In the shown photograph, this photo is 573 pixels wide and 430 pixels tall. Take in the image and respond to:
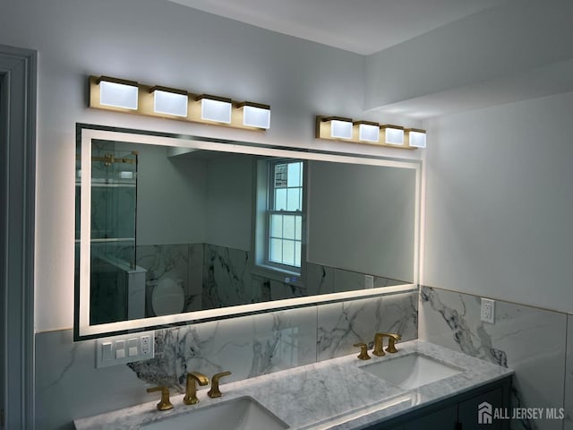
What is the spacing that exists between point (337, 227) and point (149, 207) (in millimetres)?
1053

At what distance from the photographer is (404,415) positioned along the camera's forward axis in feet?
6.13

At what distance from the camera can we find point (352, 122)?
2449 mm

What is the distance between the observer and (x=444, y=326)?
2.70 m

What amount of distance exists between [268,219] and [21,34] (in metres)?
1.22

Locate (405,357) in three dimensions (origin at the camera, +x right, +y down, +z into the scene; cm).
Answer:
(67, 81, 257)

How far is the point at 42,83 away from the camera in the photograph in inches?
64.7

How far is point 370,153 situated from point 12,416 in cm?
207

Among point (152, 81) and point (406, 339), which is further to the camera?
point (406, 339)

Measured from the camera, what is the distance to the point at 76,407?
1.72 m

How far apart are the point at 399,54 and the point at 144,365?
194cm

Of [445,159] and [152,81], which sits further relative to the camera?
[445,159]

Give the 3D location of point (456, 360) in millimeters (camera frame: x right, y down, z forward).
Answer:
(932, 799, 2492)

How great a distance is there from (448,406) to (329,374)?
564 mm

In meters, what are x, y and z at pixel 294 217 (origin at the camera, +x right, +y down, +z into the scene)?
(0.04, 0.01, 2.30)

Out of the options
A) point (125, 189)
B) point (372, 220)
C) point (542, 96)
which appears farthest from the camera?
point (372, 220)

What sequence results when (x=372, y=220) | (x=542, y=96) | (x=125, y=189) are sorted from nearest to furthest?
(x=125, y=189) < (x=542, y=96) < (x=372, y=220)

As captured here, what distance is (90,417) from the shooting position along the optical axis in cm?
174

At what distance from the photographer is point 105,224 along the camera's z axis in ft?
5.72

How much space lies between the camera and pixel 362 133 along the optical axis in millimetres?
2496

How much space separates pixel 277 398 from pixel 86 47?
161 cm

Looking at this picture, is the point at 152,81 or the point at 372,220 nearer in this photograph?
the point at 152,81

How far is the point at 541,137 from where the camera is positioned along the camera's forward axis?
7.32ft
